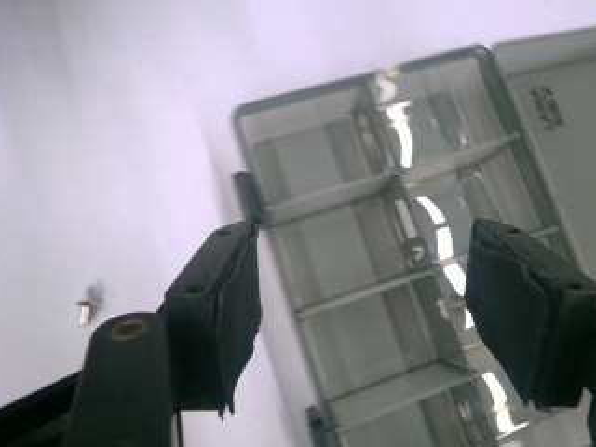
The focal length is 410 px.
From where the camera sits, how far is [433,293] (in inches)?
8.42

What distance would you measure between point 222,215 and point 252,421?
10.6 cm

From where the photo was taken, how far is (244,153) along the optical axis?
0.189 meters

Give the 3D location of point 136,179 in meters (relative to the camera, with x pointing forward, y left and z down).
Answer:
(0.221, 0.085, -0.023)

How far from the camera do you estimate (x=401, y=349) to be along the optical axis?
0.209m

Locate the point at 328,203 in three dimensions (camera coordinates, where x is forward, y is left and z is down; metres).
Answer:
(0.206, -0.016, -0.010)

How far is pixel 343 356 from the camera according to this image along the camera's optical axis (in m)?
0.208

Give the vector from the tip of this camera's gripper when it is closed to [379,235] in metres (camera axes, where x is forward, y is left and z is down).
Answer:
(0.107, -0.027, 0.000)

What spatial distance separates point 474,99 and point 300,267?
14.0 cm

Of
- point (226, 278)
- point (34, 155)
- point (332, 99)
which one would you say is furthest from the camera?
point (34, 155)

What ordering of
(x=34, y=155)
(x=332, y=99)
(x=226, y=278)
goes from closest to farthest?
(x=226, y=278) < (x=332, y=99) < (x=34, y=155)

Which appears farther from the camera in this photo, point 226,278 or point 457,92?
point 457,92

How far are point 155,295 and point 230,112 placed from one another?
10.6cm

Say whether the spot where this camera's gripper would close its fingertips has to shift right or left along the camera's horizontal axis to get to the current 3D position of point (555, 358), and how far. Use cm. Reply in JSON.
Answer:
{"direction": "right", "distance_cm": 2.6}

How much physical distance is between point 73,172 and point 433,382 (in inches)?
8.28

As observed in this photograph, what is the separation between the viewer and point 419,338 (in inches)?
8.27

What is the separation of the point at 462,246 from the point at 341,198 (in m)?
0.076

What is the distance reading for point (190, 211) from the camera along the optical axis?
0.219 metres

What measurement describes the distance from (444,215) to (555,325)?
0.164 meters

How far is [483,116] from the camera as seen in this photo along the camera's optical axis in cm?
22.8

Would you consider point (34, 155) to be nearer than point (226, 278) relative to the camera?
No

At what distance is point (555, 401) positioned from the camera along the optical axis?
67 mm

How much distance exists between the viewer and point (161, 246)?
0.216 metres

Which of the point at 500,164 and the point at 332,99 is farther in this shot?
the point at 500,164

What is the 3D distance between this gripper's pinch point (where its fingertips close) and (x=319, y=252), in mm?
105

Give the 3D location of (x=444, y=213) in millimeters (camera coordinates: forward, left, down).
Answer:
(221, -82, -6)

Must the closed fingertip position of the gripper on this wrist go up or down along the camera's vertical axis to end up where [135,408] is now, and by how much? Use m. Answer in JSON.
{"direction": "down", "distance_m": 0.017}
